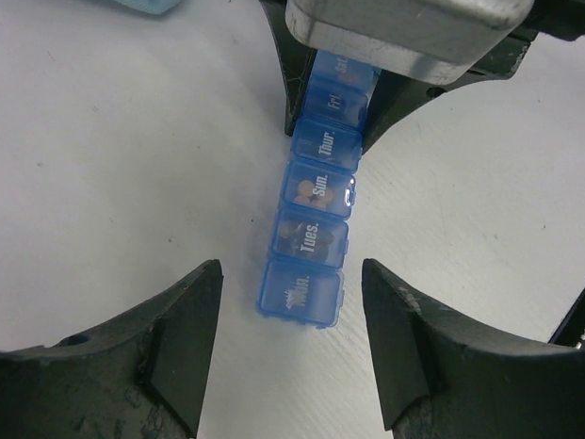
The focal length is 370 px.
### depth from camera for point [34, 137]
It's about 20.3 cm away.

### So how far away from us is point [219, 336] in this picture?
Around 18.8 cm.

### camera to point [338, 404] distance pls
Point [338, 404] sits about 18.9 cm away.

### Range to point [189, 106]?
Roughly 22.7 cm from the viewpoint.

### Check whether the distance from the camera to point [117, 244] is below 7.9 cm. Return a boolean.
false

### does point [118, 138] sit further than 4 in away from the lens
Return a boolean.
true

